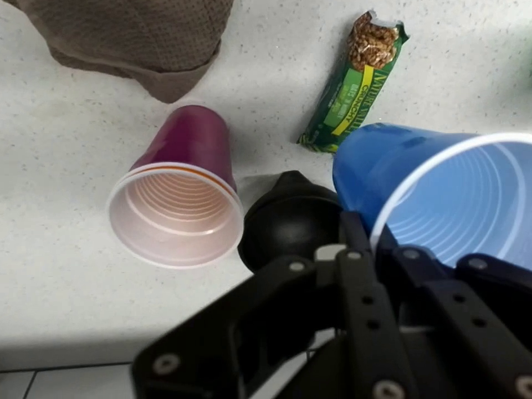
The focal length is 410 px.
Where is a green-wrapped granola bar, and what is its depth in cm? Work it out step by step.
Pixel: (349, 95)
Edge pixels: (323, 152), (385, 21)
Apparent span = sqrt((385 - 323)^2 + (152 - 21)^2) = 145 px
True span ≈ 12.0 cm
Depth = focal length * true span / apparent span = 410 * 12.0 / 145 = 33.9 cm
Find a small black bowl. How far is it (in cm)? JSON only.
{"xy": [292, 221], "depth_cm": 41.6}
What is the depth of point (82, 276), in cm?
50.1
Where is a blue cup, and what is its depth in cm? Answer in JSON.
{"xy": [391, 161], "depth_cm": 16.0}
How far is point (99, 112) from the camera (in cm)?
36.5
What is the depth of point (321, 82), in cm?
35.6
